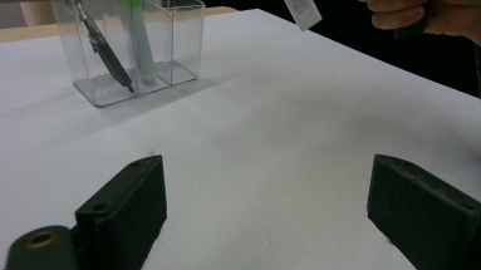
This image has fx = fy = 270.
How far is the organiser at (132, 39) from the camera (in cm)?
26.0
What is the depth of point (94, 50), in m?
0.225
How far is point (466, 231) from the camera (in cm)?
6.4
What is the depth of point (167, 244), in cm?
17.2
